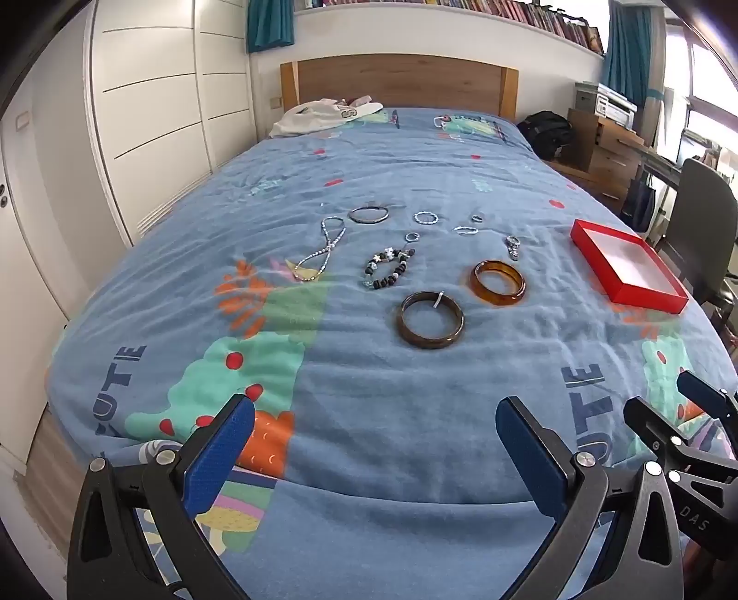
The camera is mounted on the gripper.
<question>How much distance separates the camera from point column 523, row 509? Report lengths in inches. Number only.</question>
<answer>6.5</answer>
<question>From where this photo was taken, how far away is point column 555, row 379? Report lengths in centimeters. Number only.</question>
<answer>23.9</answer>
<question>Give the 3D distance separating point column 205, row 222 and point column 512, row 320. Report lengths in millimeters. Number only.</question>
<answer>583</answer>
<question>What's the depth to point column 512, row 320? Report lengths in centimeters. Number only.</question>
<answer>29.4</answer>
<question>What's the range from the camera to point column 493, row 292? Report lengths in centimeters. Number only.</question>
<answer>31.6</answer>
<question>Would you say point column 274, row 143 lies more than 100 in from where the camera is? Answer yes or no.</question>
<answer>No.</answer>
